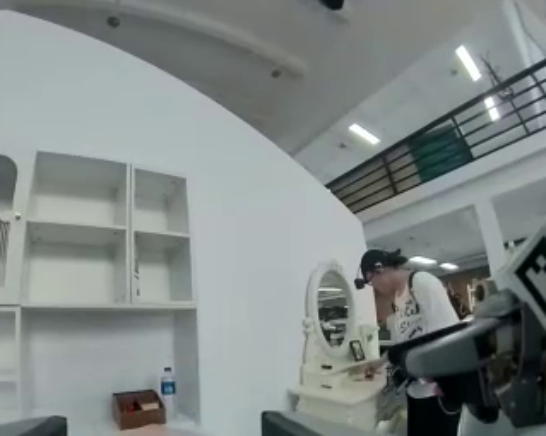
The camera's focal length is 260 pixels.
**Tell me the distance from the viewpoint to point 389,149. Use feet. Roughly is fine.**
17

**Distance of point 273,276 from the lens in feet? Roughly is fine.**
6

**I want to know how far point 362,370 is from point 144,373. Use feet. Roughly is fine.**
5

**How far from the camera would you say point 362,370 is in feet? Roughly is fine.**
6

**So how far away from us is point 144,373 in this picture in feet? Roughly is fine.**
3

